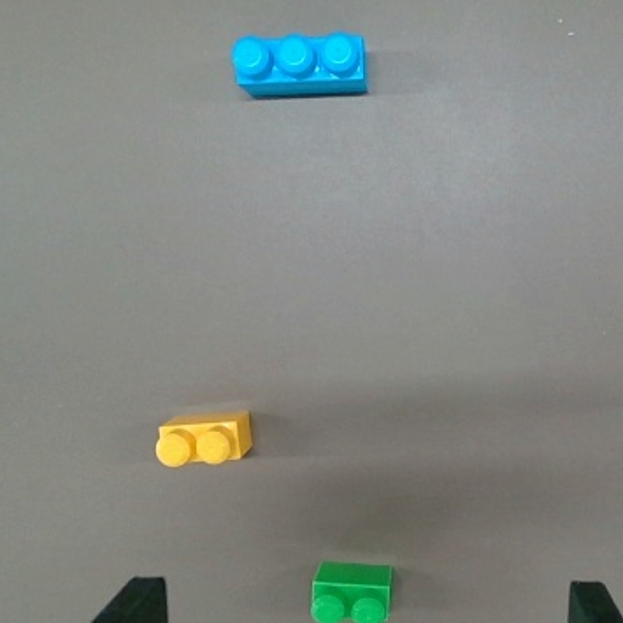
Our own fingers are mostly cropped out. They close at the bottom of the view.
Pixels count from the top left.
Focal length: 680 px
Robot, is the green brick located at (353,594) under 1000 millimeters from your finger tips? Answer: Yep.
